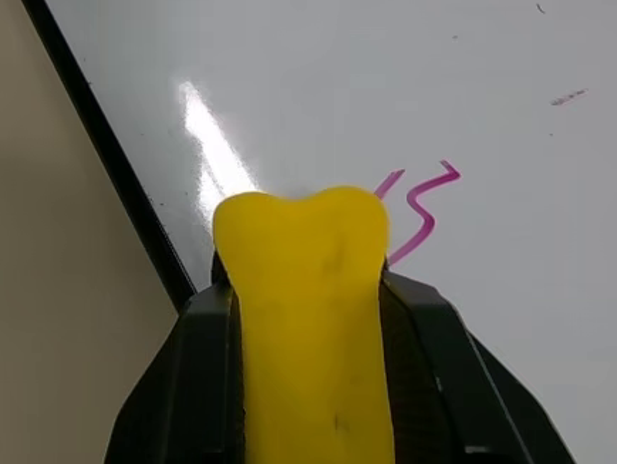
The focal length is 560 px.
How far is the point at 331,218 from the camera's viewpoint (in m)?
0.103

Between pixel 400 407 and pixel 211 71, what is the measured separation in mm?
87

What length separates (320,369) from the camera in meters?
0.086

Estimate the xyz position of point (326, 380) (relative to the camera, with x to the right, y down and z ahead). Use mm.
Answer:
(3, 23, 86)

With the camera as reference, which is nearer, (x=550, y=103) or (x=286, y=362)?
(x=286, y=362)

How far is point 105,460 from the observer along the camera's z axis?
0.061m

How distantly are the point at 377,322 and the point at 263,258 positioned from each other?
0.072ft

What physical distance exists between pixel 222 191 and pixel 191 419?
6.4cm

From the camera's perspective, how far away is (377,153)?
133 millimetres

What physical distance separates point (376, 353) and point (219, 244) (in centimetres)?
3.3

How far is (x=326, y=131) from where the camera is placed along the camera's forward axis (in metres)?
0.132

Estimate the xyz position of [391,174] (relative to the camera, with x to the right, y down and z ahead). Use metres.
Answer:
(0.019, -0.013, 0.132)

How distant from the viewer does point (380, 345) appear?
0.296 feet

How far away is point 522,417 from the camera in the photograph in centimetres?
6.8

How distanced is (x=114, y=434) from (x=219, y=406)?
13mm

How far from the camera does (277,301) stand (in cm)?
9.3

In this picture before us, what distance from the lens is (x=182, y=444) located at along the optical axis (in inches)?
2.44

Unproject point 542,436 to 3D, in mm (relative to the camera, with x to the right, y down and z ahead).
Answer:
(27, 24, 67)

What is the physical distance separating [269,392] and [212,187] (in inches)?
2.03
